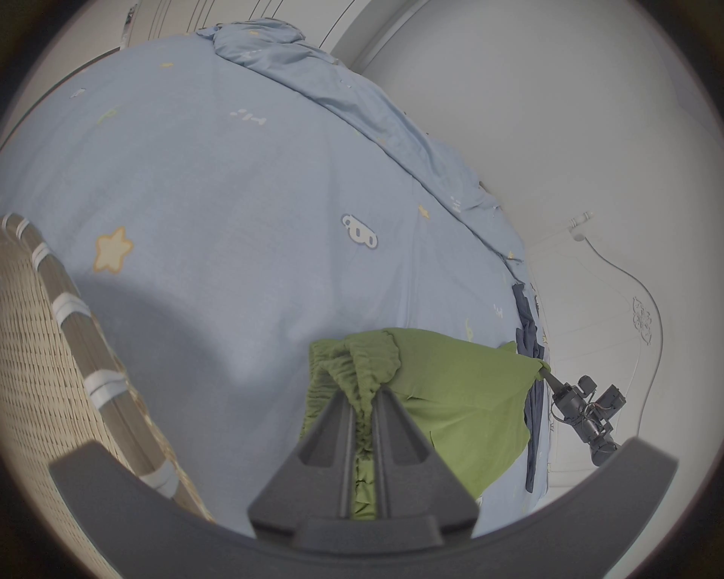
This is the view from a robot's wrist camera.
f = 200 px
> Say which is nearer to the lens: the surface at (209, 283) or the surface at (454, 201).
The surface at (209, 283)
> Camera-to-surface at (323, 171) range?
Approx. 22.4 cm
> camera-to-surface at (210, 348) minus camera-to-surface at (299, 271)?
Approx. -5.7 cm
